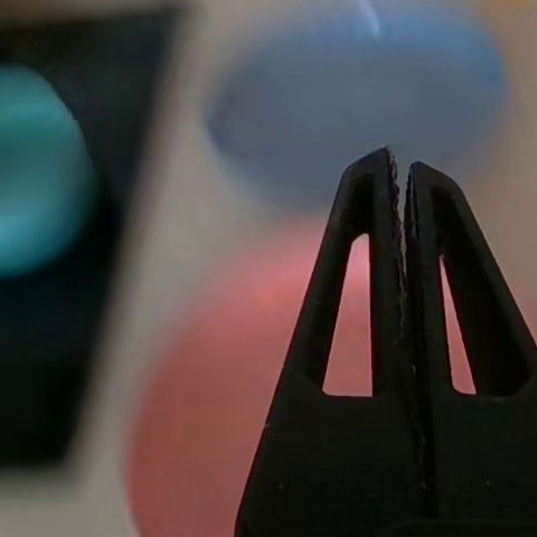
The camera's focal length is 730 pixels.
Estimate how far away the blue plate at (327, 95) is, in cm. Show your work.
Actual size ≈ 20.2 cm
Edge pixels: (207, 125), (498, 53)
Size in pixels = √((498 - 207)² + (125 - 53)²) = 300 px
Distance from the camera = focal length · actual size / size in pixels = 730 · 20.2 / 300 = 49.2 cm
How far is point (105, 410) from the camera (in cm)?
38.5
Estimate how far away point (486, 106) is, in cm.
47.4
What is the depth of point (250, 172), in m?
0.464
